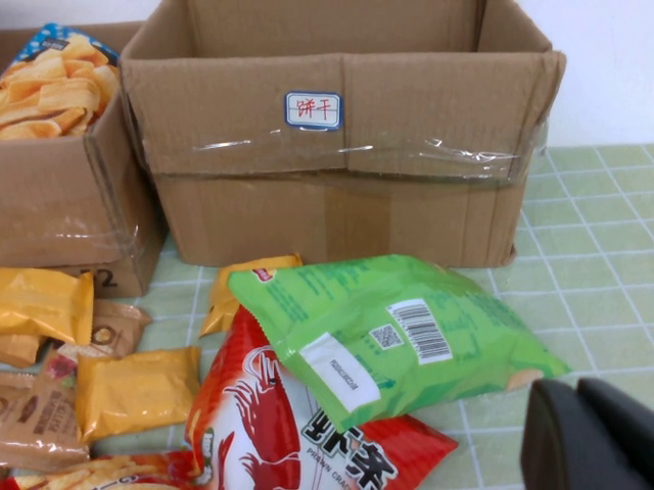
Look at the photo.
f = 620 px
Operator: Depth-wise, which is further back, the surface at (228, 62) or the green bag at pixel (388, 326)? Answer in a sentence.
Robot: Looking at the surface at (228, 62) and the green bag at pixel (388, 326), the one further back is the surface at (228, 62).
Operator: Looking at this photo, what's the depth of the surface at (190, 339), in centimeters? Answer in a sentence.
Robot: The surface at (190, 339) appears at a camera distance of 46.6cm.
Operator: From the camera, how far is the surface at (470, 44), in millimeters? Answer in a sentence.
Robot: Relative to the camera, the surface at (470, 44) sits at a depth of 535mm.
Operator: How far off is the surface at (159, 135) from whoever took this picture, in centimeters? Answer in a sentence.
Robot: The camera sees the surface at (159, 135) at a depth of 42.7cm.
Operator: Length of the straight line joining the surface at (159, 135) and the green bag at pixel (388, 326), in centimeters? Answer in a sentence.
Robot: Taking depth into account, the surface at (159, 135) and the green bag at pixel (388, 326) are 21.2cm apart.
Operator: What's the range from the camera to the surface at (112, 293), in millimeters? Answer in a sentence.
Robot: The surface at (112, 293) has a depth from the camera of 497mm.
